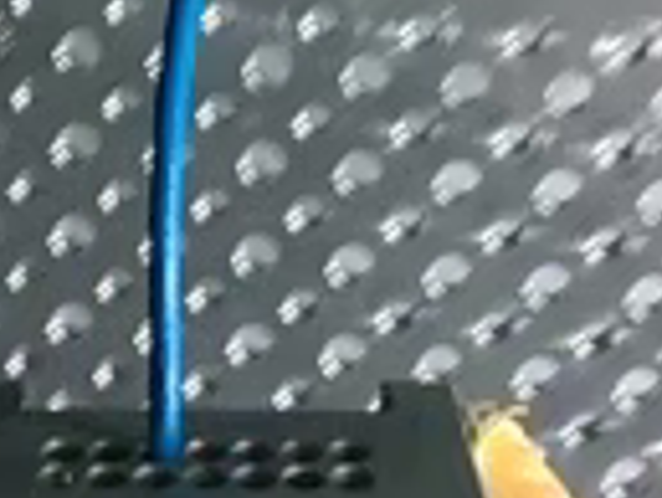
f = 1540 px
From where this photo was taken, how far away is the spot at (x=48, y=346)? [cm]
33

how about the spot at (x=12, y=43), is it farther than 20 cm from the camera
yes

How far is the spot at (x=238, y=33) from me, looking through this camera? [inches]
12

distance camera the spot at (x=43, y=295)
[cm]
33

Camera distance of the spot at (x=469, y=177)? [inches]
12

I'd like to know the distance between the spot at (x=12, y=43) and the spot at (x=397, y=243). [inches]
4

